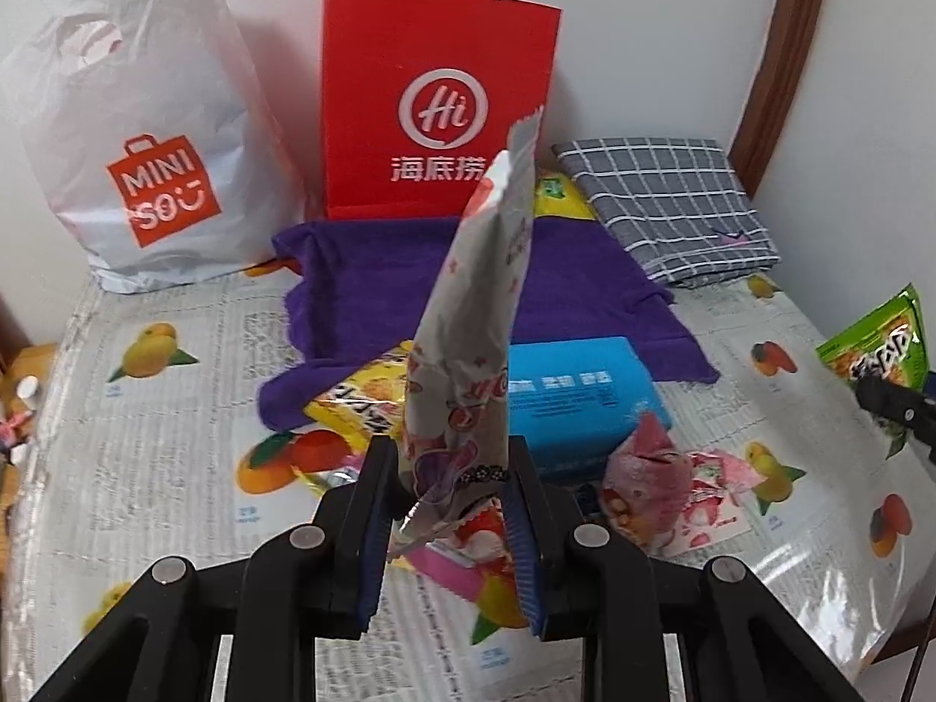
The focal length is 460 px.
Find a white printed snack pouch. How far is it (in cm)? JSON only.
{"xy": [456, 398], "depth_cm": 8.6}
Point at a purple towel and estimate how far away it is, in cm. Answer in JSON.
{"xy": [360, 297], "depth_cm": 42.2}
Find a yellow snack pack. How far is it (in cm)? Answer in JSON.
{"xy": [364, 405], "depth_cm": 26.3}
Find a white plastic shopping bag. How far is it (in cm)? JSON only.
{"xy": [136, 97], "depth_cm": 26.3}
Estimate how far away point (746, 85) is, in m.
0.569
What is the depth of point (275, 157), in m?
0.389
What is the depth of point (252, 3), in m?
0.352
